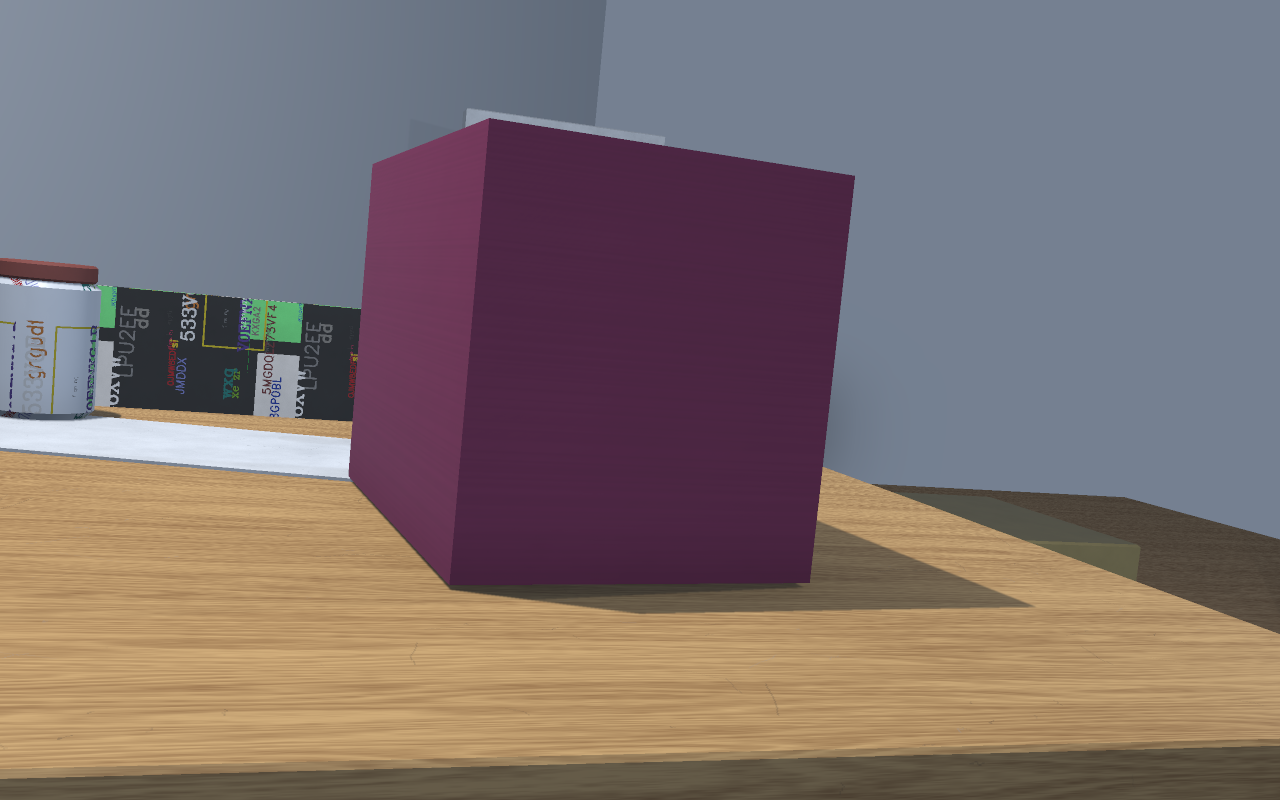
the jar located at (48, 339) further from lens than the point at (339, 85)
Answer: No.
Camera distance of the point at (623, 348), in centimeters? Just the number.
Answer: 57.8
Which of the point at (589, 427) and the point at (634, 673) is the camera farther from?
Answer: point at (589, 427)
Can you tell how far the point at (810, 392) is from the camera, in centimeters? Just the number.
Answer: 62.3
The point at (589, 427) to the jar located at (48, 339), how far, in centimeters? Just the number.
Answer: 58.7
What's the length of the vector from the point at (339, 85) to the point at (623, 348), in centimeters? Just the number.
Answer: 393.3
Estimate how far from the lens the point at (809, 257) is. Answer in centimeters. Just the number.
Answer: 61.3
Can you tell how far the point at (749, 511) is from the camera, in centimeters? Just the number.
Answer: 61.6
